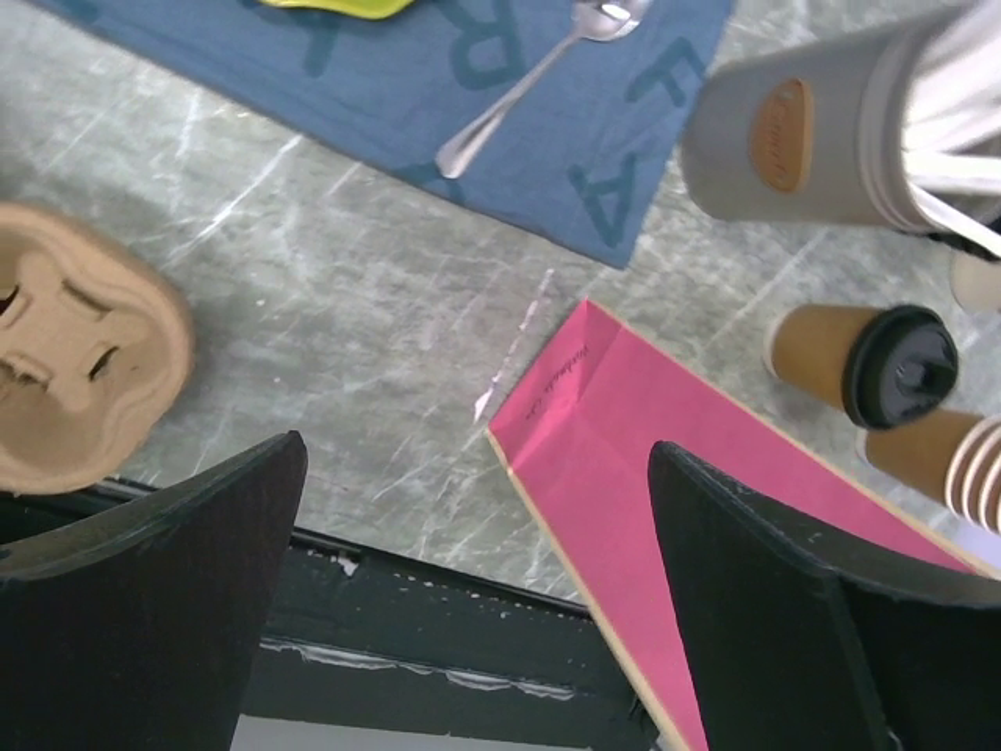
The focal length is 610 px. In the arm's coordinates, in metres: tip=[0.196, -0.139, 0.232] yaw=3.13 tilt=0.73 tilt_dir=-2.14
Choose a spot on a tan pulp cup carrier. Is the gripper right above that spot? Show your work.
Tan pulp cup carrier: at (96, 329)
Where the gripper would land: (320, 309)
Offset right in the picture ≈ -0.106 m
Offset up in the picture ≈ 0.001 m
Picture right, in the arm's axes = (cos(yaw), sin(yaw)) = (cos(3.13), sin(3.13)) = (-1.000, 0.012)
Picture up, in the arm's axes = (-sin(yaw), cos(yaw)) = (-0.012, -1.000)
Move = offset right × picture right + offset up × picture up = -0.106 × (-1.000, 0.012) + 0.001 × (-0.012, -1.000) = (0.106, -0.002) m
New position = tip + move = (0.196, -0.139) + (0.106, -0.002) = (0.302, -0.141) m
Distance to move = √(0.106² + (-0.002)²) = 0.106 m
Lined up (within 0.02 m)? 0.106 ≥ 0.02, so no
